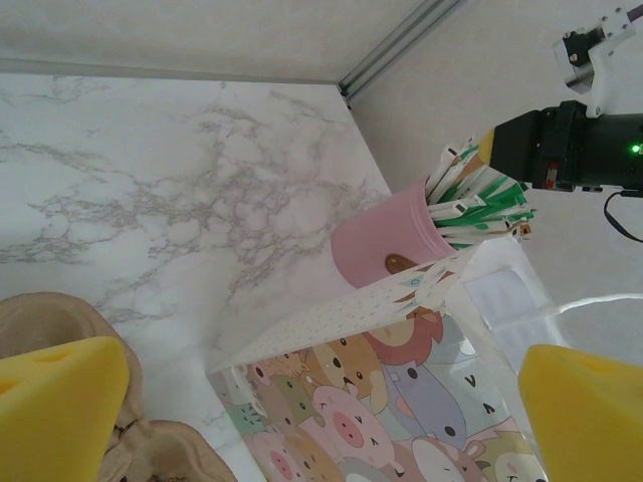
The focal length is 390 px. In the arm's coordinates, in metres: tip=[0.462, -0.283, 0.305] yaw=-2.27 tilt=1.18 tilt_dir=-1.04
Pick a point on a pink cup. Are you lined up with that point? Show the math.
Pink cup: pixel (398, 226)
Spot straight below the gripper: (75, 432)
Offset right in the image ≈ 0.249 m
Offset up in the image ≈ 0.229 m
Image right, in the arm's axes = (cos(yaw), sin(yaw)) = (cos(-2.27), sin(-2.27)) = (-0.644, -0.765)
Image up, in the arm's axes = (-sin(yaw), cos(yaw)) = (0.765, -0.644)
Move = offset right × image right + offset up × image up = 0.249 × (-0.644, -0.765) + 0.229 × (0.765, -0.644) = (0.015, -0.338) m
Target = tip + move = (0.462, -0.283) + (0.015, -0.338) = (0.477, -0.621) m
Length of the move = √(0.015² + (-0.338)²) = 0.338 m
Lined up (within 0.02 m)? 0.338 ≥ 0.02, so no
